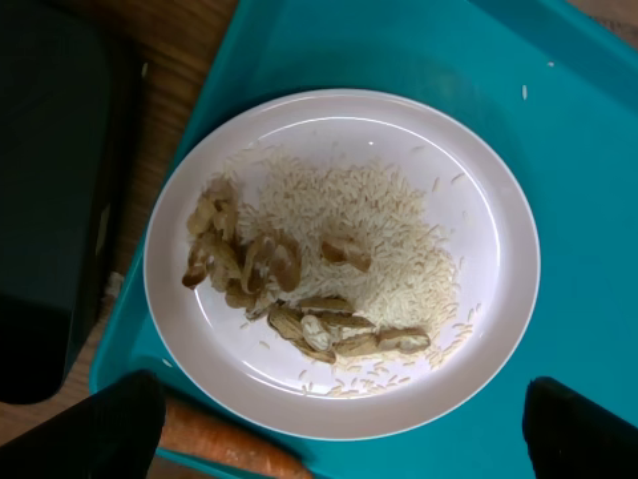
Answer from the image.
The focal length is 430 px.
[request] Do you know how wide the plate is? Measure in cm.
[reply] Approximately 18.2 cm.
